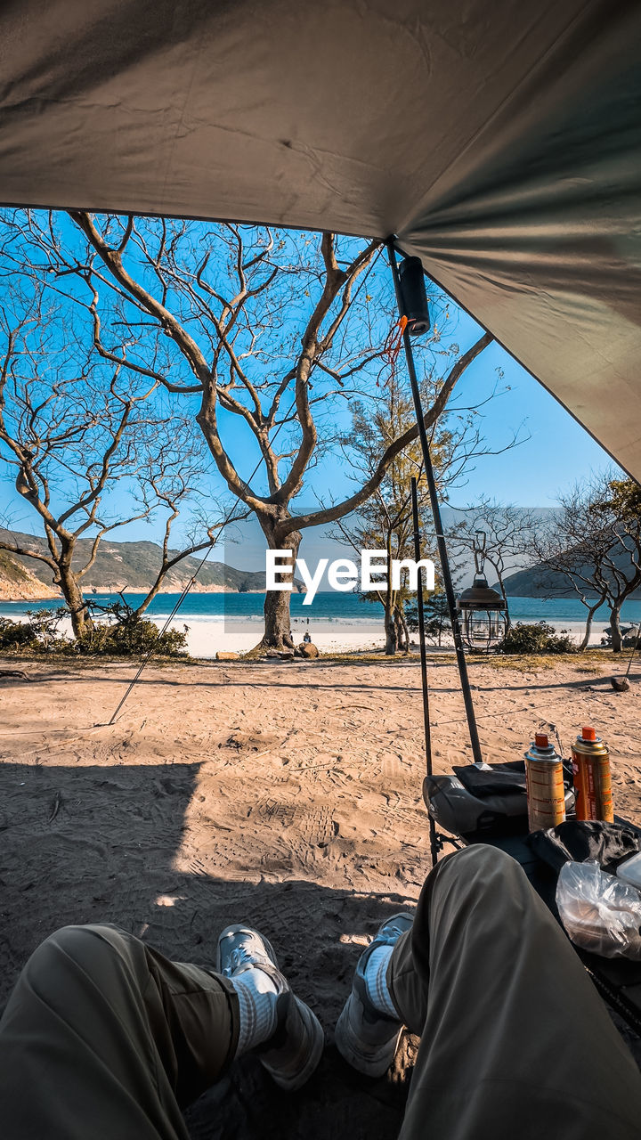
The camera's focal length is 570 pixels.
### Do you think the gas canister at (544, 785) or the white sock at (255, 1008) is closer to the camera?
The white sock.

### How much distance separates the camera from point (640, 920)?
About 0.866 meters.

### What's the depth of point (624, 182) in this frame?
About 1.243 meters.

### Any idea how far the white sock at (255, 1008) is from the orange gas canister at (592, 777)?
About 0.766 meters.

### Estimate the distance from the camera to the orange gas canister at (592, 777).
About 1.161 meters.

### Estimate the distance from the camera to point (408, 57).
About 1.157 meters.

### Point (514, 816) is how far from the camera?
About 1.212 meters.

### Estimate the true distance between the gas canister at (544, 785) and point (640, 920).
About 0.298 meters.

